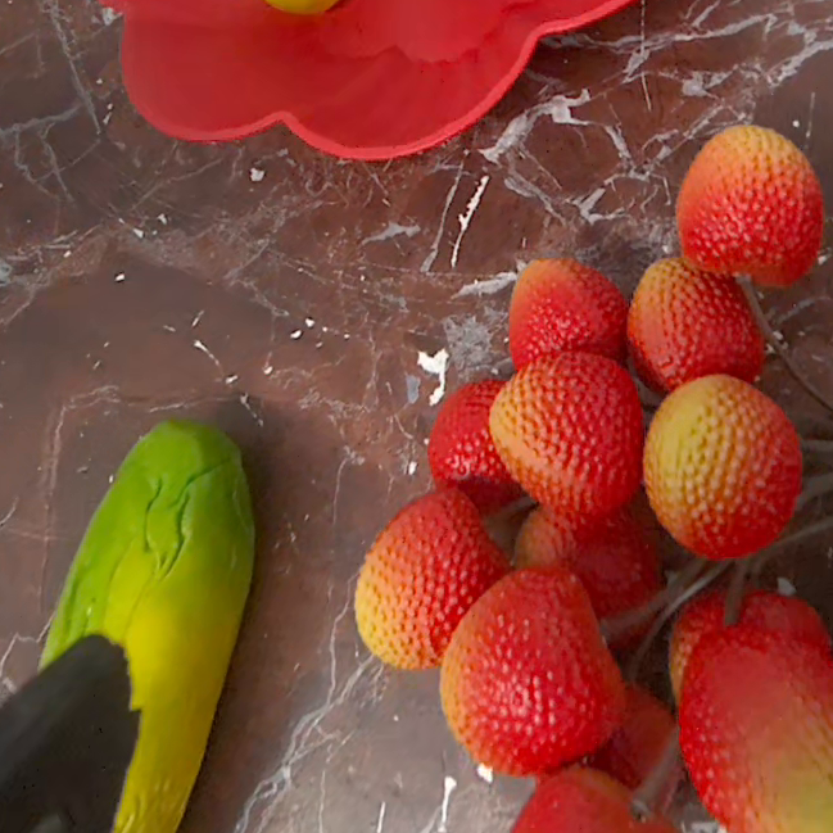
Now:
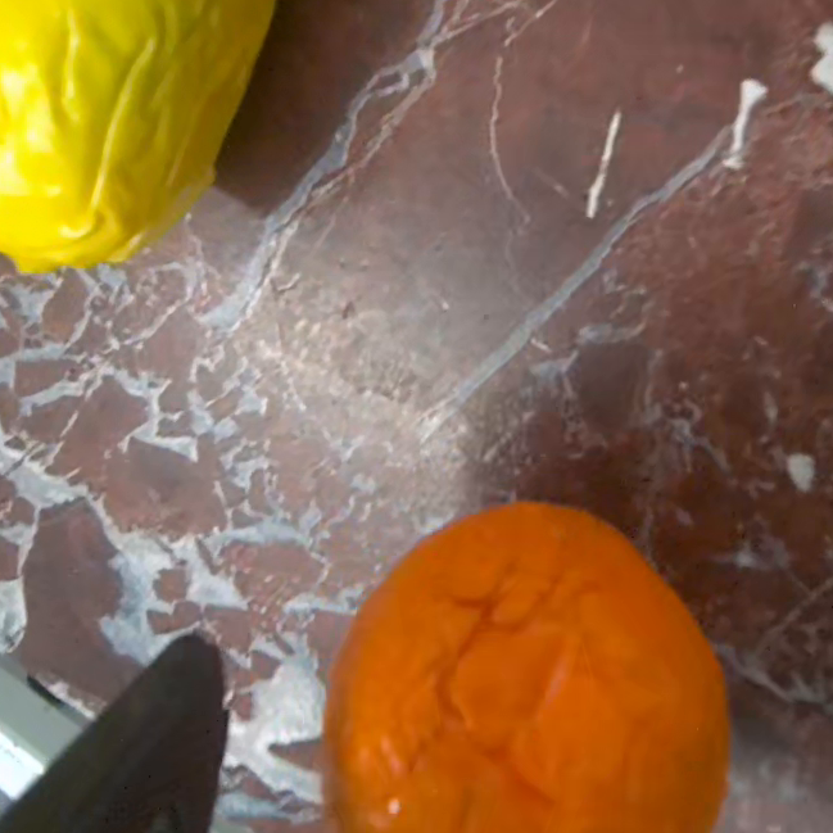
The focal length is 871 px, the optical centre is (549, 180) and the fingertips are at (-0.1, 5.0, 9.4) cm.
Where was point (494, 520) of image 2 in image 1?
out of view
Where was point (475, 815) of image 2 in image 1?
out of view
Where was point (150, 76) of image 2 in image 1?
out of view
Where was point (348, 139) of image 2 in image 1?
[243, 827]
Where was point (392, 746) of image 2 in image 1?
out of view
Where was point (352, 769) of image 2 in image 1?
out of view
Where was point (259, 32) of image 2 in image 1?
[193, 775]
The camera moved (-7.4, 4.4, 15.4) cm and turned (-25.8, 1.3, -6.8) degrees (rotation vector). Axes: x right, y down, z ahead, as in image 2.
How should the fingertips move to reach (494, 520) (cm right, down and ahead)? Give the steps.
Match in image 1: out of view, so can't triangulate
Depth ≈ 11.2 cm
Right of the camera ≈ -0.7 cm
Down from the camera ≈ 4.1 cm
Offset = (right, down, depth) − fingertips = (-0.7, 4.1, 11.2) − (-0.1, 5.0, 9.4) = (-0.6, -0.9, 1.8) cm
Is that point where the fingertips would close? no
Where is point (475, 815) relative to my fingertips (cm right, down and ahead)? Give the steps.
Match in image 1: out of view, so can't triangulate
Depth ≈ 9.2 cm
Right of the camera ≈ -0.8 cm
Down from the camera ≈ 6.3 cm
Offset = (right, down, depth) − fingertips = (-0.8, 6.3, 9.2) − (-0.1, 5.0, 9.4) = (-0.7, 1.3, -0.2) cm
Is that point where the fingertips would close? maybe
